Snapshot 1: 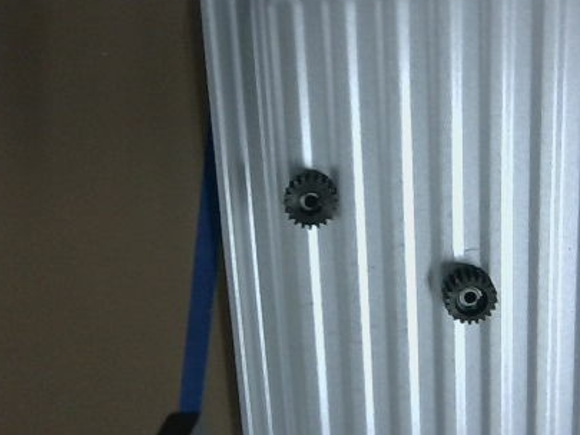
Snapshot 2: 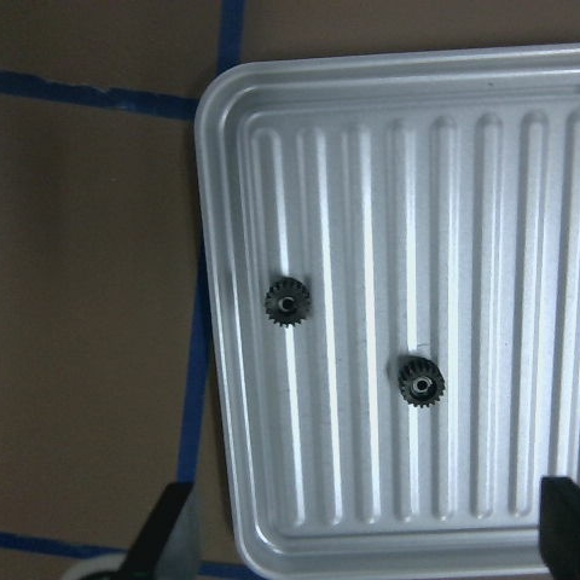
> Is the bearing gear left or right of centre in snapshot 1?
right
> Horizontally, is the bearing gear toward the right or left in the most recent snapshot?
right
